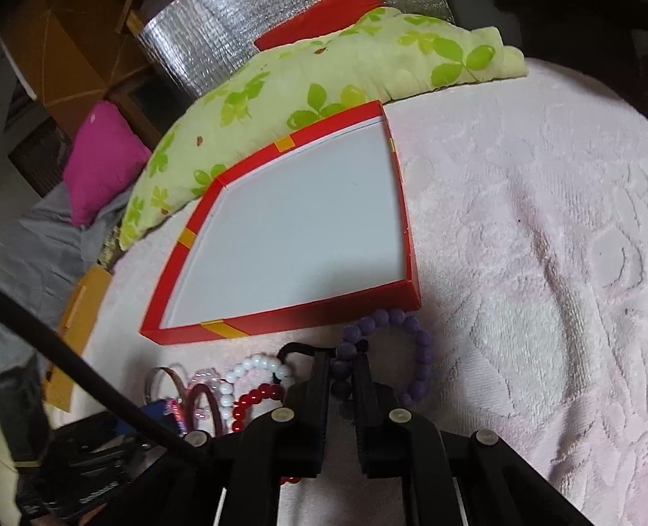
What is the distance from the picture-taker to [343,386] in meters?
0.117

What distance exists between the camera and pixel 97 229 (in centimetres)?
64.3

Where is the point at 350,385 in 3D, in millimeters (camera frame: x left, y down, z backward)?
(-11, 55, -118)

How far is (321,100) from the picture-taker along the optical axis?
1.183 ft

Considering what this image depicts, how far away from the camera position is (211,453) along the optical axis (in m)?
0.059

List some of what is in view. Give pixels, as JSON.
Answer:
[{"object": "purple bead bracelet", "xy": [419, 354]}, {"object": "orange box", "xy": [78, 311]}]

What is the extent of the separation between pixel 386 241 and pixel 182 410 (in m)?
0.202

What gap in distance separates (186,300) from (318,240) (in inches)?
6.45

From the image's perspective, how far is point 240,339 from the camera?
0.208m

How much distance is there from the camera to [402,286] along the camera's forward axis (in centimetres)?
13.9

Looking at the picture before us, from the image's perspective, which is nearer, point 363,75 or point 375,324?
point 375,324

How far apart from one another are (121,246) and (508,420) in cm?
78.6

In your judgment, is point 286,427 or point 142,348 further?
point 142,348

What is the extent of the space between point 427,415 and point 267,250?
7.40 inches

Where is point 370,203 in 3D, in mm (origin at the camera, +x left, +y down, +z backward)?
(-37, -48, -225)

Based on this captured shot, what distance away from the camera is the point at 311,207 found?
258mm

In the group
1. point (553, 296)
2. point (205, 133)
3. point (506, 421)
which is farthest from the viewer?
point (205, 133)

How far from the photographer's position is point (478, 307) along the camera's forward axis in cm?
13.8
